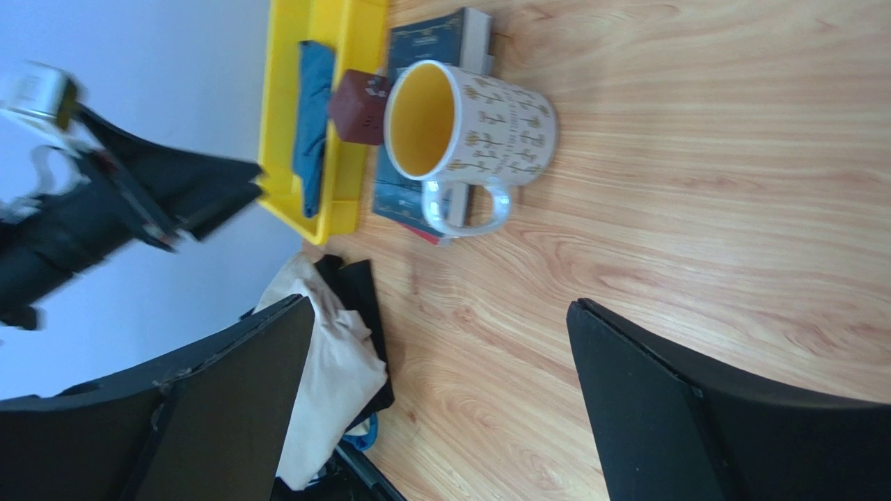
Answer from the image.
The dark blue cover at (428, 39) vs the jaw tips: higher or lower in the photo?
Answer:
higher
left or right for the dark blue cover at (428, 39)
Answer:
left
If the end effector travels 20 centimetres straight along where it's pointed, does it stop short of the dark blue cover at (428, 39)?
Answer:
yep
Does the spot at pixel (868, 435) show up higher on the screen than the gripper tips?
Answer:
nope
